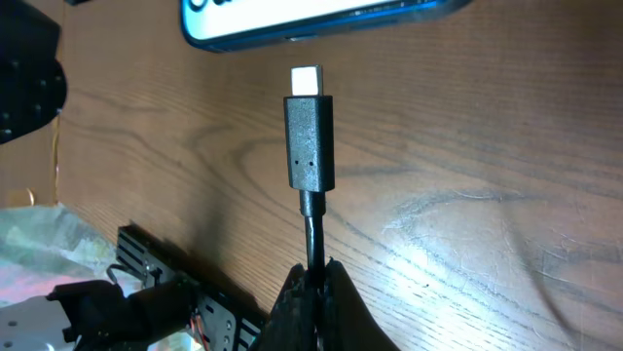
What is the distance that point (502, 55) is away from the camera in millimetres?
216

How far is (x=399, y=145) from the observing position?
0.260m

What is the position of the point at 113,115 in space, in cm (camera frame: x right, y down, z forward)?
(-33.9, -10.2, 54.5)

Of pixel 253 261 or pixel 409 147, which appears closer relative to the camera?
pixel 409 147

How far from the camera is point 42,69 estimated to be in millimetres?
162

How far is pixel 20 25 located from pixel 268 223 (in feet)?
0.825

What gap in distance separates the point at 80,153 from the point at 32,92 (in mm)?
566

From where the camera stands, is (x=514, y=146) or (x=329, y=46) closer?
(x=514, y=146)

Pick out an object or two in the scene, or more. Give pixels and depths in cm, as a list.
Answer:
- charger [310,141]: 8.4 cm

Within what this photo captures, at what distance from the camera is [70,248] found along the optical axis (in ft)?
2.660

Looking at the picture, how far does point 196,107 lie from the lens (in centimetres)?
41.3

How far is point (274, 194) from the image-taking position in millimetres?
341

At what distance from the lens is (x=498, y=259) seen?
0.728 feet

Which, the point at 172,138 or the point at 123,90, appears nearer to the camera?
the point at 172,138

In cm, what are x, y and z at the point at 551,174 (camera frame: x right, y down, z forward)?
(15.8, 0.0, 20.3)

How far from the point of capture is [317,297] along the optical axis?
7.7cm

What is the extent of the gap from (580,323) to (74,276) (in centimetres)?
103.3

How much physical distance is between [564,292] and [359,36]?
242mm
